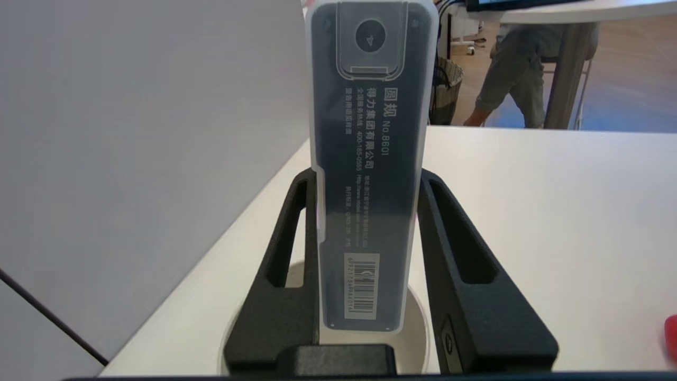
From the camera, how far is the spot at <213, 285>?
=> 30 cm.
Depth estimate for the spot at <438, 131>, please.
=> 44 cm.
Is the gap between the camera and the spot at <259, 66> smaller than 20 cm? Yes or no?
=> No.
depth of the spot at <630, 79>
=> 202 cm.
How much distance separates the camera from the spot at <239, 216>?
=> 37 cm.
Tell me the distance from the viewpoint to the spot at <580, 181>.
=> 33 cm.
